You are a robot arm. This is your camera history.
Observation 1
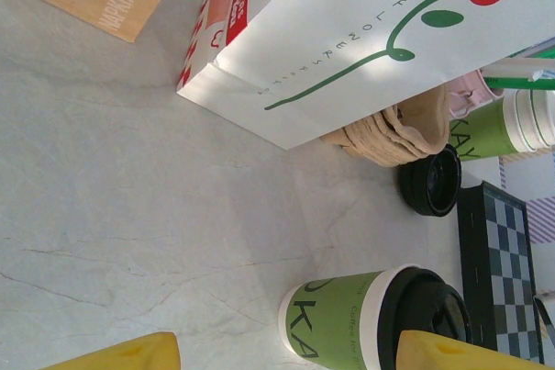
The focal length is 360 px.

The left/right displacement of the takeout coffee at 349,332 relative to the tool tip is 4.1 cm to the right.
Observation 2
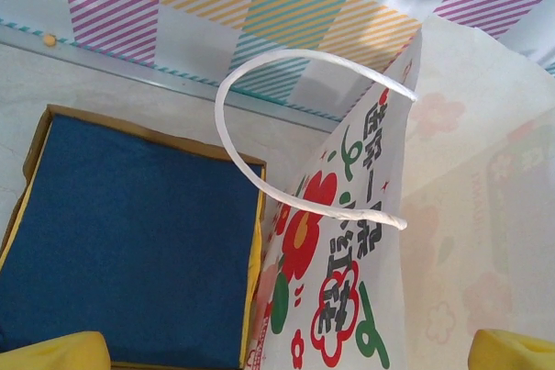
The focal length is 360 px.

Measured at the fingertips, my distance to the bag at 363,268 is 8.2 cm.
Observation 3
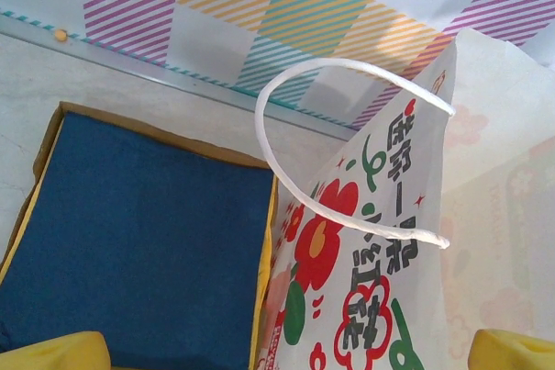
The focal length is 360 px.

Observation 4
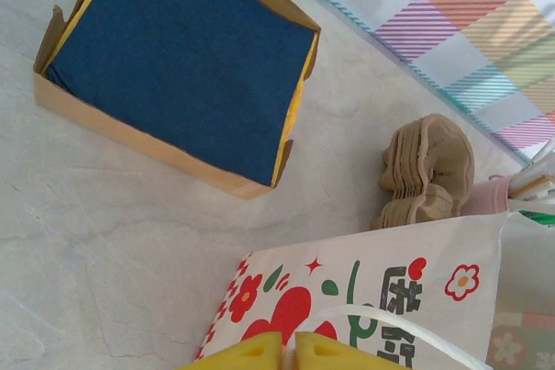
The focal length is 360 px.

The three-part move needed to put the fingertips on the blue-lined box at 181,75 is 9.4 cm to the left, 4.2 cm up and 28.1 cm forward.
